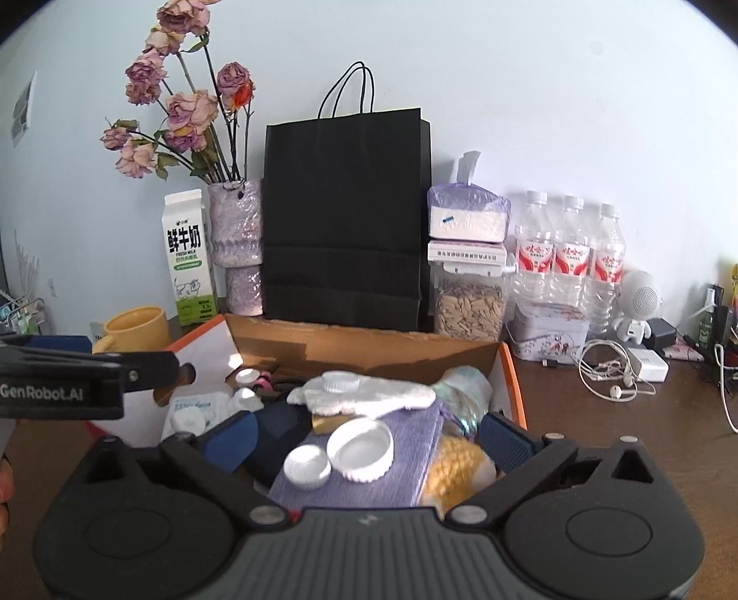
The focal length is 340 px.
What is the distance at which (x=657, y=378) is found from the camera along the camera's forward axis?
35.1 cm

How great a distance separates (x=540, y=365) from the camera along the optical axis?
0.42 m

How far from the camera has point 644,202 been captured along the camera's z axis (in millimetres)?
400

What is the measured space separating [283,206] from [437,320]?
28.7 cm

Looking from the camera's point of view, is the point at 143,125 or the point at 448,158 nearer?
the point at 448,158

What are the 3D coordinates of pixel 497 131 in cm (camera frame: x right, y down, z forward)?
(19.9, -31.4, 44.2)

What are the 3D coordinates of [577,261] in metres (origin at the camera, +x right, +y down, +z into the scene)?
(0.312, -0.108, 0.439)

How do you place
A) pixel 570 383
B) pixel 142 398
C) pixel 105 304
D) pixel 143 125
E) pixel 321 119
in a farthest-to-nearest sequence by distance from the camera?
pixel 105 304, pixel 143 125, pixel 321 119, pixel 570 383, pixel 142 398

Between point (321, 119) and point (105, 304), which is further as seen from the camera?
point (105, 304)

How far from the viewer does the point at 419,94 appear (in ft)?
1.48

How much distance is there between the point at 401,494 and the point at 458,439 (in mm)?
63

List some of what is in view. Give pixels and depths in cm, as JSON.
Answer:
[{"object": "purple cloth", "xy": [411, 443], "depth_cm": 20.9}, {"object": "white fuzzy cloth", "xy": [369, 393], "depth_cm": 25.1}, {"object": "small white cap", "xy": [307, 467], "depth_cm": 19.5}, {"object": "large white cap", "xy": [361, 450], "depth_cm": 21.0}]

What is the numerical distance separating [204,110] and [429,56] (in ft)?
1.18

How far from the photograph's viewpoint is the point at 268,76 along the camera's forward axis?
0.49 m

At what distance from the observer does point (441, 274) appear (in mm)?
445

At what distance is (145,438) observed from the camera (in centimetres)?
26.1

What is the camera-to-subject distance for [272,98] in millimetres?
510

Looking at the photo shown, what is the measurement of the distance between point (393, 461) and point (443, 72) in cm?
55.3
